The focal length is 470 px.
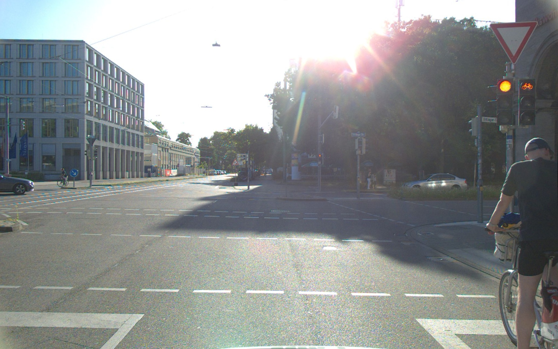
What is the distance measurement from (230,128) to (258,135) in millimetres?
5657

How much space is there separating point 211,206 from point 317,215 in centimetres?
510

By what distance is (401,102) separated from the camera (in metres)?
41.3

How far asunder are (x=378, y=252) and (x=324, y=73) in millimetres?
38264

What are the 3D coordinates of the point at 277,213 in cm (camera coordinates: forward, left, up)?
(1765, 22, -152)

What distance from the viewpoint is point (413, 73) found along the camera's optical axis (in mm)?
42795

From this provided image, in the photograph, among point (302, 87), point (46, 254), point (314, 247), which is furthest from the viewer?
point (302, 87)

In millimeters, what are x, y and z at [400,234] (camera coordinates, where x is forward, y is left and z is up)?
(12652, -3158, -1608)

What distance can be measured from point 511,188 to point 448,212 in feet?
51.0

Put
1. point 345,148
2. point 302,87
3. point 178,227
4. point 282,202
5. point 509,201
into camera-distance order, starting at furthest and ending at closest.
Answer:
point 302,87, point 345,148, point 282,202, point 178,227, point 509,201

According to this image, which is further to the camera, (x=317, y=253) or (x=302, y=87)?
(x=302, y=87)

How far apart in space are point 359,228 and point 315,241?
10.6ft

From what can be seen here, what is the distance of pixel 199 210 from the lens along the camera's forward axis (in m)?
18.4

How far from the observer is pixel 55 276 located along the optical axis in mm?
6790

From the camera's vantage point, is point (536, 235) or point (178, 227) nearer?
point (536, 235)

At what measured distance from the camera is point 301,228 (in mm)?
13435

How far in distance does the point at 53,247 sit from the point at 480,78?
48.8 metres

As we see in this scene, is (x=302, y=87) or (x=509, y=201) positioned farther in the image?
(x=302, y=87)

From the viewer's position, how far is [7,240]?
10.0 meters

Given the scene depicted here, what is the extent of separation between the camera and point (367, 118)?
43360mm

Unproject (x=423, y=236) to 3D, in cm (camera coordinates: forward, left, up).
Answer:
(1192, -356, -157)

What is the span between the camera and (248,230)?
12715 millimetres

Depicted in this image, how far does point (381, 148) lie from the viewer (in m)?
46.2
